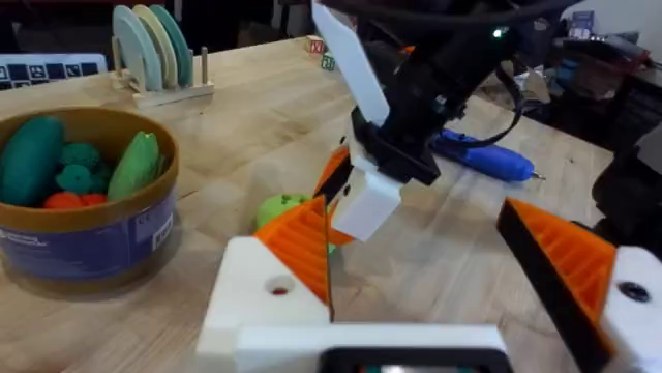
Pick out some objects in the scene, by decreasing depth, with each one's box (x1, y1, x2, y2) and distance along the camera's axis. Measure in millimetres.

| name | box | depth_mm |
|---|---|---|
| wooden letter block | [305, 35, 325, 54] | 908 |
| wooden letter block | [321, 52, 335, 71] | 828 |
| blue screwdriver | [430, 130, 545, 182] | 577 |
| red toy tomato | [81, 194, 107, 206] | 297 |
| red toy tomato | [43, 192, 85, 209] | 280 |
| brown bowl | [0, 107, 179, 282] | 260 |

